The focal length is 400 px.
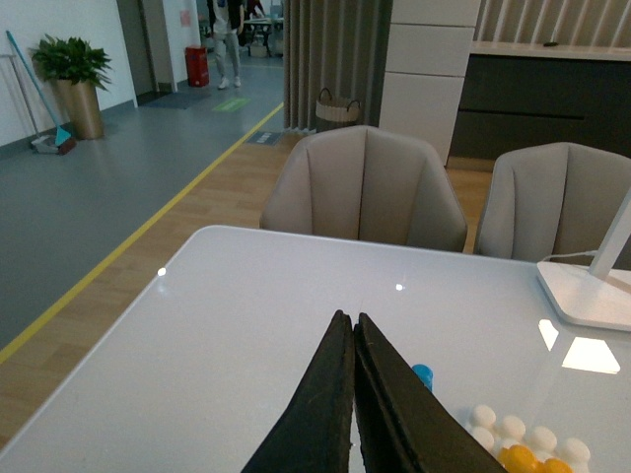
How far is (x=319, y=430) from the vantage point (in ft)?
0.204

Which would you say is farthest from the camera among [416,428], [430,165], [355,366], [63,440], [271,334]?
[430,165]

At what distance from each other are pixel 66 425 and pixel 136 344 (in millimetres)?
137

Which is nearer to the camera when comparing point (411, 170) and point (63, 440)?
point (63, 440)

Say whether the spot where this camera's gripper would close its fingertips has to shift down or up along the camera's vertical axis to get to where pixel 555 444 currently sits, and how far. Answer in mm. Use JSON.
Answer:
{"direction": "down", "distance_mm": 204}

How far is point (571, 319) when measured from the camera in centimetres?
63.6

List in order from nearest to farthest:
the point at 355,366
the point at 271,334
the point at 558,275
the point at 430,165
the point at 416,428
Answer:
the point at 416,428 < the point at 355,366 < the point at 271,334 < the point at 558,275 < the point at 430,165

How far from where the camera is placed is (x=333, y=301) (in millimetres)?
690

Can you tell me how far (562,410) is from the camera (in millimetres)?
496

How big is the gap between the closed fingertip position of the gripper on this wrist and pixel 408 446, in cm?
4.4

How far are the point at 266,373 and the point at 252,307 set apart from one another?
14.6 centimetres

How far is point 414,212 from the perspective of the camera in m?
0.886

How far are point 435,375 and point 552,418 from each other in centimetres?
14.5

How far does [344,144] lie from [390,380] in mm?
830

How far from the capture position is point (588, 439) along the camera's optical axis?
45.9cm

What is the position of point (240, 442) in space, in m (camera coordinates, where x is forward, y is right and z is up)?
(0.448, -0.086, -0.230)

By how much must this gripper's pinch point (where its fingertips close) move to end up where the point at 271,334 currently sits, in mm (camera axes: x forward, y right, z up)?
(505, -75, -121)

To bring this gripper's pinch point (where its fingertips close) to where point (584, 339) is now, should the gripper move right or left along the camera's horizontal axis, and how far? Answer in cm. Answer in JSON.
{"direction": "right", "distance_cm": 41.6}

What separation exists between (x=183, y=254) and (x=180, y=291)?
13.3 cm

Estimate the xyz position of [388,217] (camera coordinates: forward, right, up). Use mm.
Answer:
(901, 169, 57)

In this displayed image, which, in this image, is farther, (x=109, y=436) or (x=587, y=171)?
(x=587, y=171)

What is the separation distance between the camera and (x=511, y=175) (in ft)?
2.705

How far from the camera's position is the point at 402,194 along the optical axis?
0.879m

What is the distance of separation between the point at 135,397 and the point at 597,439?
0.564m

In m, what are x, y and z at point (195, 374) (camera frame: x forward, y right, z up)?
(0.532, -0.162, -0.180)

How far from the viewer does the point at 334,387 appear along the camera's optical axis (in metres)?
0.071
